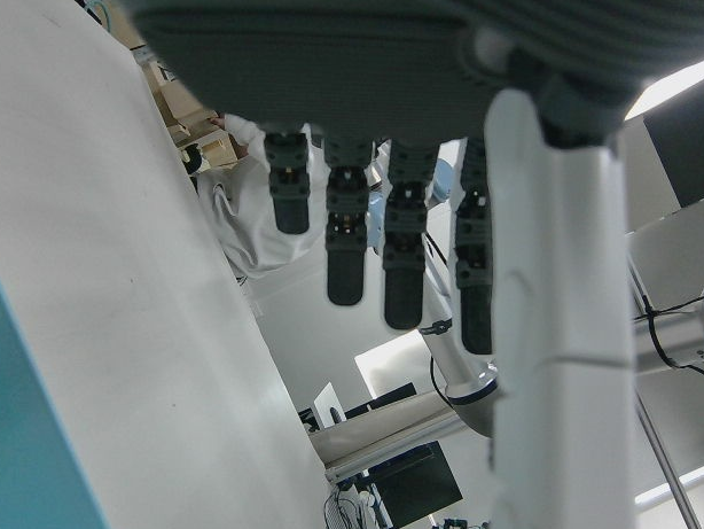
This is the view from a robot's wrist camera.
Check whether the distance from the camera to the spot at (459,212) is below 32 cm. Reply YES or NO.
YES.
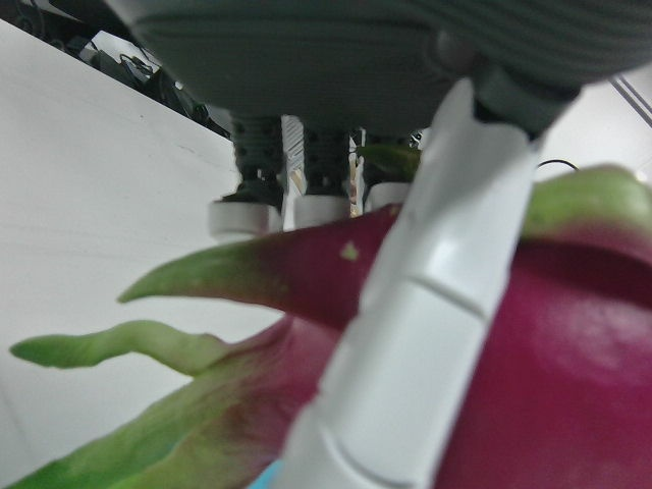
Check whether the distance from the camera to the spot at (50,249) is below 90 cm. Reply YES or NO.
YES.
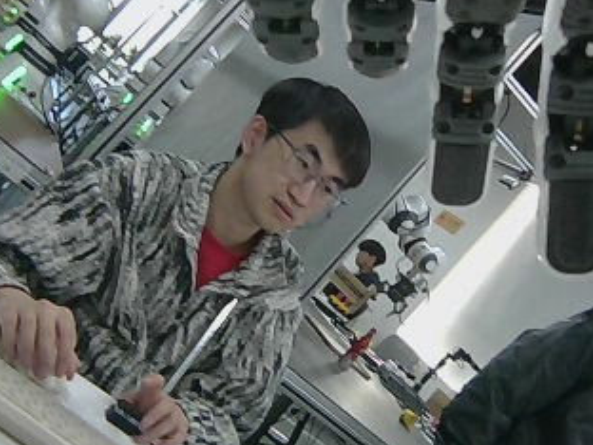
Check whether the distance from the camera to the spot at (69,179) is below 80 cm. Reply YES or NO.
NO.
